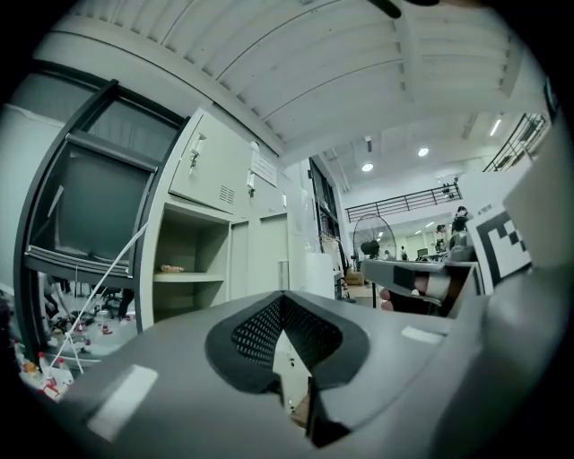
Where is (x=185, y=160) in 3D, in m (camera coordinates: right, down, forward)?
(-0.335, -0.227, 0.365)

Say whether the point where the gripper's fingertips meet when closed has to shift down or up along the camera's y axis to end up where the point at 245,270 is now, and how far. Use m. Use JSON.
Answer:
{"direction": "down", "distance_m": 0.090}

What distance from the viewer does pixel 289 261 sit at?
379 millimetres

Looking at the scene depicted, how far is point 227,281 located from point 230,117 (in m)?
1.631

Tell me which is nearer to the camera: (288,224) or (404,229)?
(288,224)

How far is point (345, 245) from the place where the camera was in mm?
5094

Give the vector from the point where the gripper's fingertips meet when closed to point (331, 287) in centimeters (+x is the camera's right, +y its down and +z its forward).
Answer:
(43.8, 51.9, 110.4)

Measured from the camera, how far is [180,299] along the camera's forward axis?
598mm

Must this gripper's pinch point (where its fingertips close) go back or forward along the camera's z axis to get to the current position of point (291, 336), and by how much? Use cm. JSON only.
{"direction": "back", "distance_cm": 1.9}

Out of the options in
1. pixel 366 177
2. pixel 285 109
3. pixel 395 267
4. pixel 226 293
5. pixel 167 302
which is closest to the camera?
pixel 395 267

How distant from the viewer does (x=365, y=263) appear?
14.3 centimetres

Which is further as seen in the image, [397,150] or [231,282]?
[397,150]

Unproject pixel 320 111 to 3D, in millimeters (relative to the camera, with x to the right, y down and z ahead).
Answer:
(435, -1446, 1336)

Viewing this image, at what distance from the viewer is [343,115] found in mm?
1328

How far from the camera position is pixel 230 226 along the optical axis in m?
0.502

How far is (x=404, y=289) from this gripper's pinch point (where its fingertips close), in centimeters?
10.4

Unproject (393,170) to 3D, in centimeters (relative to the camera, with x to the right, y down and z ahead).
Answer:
(468.5, -251.2, 470.3)

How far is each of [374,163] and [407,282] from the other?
6.690 metres

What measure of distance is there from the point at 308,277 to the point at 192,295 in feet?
2.580

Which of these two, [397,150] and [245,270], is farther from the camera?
[397,150]

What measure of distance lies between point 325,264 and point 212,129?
121.7 cm

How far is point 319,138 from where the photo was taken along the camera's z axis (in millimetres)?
1489

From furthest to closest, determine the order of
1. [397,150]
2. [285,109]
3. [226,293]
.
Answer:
[397,150]
[285,109]
[226,293]

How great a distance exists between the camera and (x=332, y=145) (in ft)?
5.110

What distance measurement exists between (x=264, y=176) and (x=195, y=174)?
0.408 meters

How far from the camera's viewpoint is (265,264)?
0.414 meters

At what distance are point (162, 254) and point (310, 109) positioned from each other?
1.998 meters
